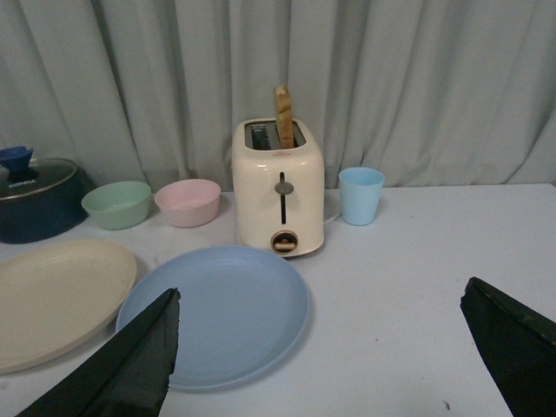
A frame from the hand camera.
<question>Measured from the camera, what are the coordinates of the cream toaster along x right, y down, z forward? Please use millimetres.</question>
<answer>(1, -39, 452)</answer>
